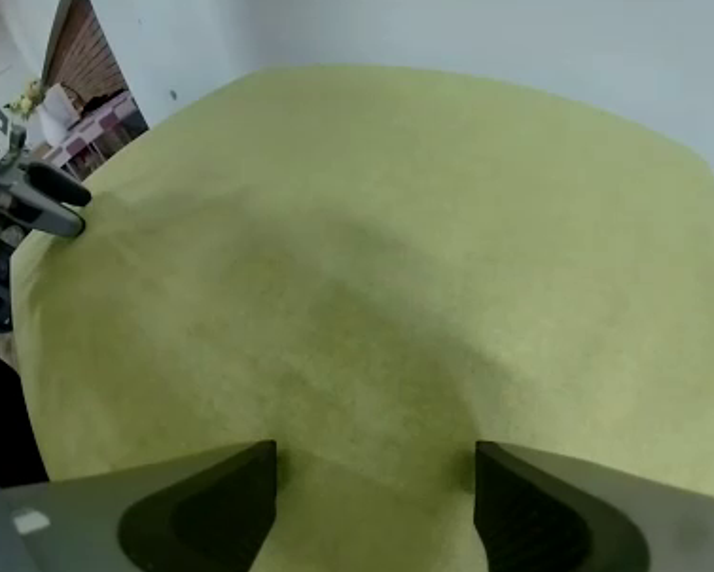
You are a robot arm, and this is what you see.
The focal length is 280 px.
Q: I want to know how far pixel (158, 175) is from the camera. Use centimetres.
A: Depth: 29.4 centimetres.
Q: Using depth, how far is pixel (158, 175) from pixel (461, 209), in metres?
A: It comes to 0.334 metres.
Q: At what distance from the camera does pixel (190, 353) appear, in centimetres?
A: That's 14.5 centimetres.
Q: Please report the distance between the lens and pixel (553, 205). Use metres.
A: The camera is 0.168 metres from pixel (553, 205).
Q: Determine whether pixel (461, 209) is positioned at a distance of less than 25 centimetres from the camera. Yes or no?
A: Yes.
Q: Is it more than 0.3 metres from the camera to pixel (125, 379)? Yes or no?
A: No.
